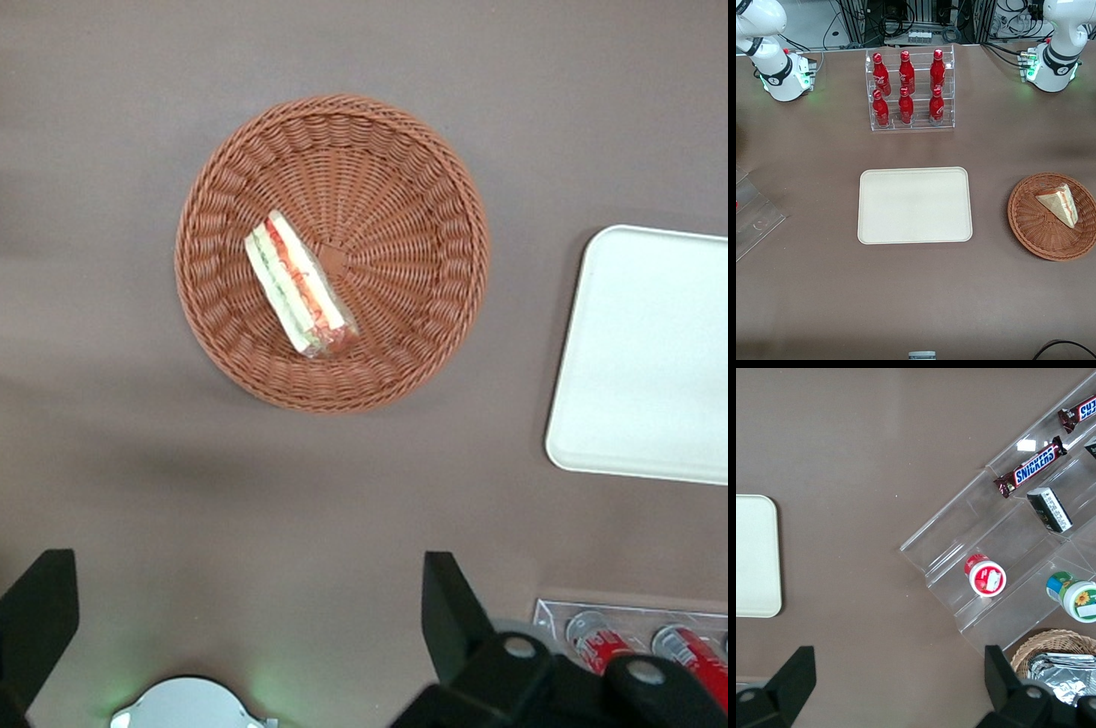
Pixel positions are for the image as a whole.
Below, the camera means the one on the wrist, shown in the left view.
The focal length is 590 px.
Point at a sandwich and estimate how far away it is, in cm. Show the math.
Position in the image: (298, 287)
Endpoints: (268, 301), (322, 269)
Size in the image = √((322 − 268)² + (301 − 269)²) = 63 px
Real size ≈ 5.5 cm
Depth = focal length × real size ÷ size in the image = 590 × 5.5 ÷ 63 = 51.5 cm
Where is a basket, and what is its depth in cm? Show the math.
Position in the image: (416, 325)
Endpoints: (332, 96), (332, 411)
Size in the image = 411 − 96 = 315 px
Real size ≈ 29.1 cm
Depth = focal length × real size ÷ size in the image = 590 × 29.1 ÷ 315 = 54.5 cm
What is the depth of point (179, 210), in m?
0.592
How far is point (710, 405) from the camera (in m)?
0.642
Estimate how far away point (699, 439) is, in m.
0.650
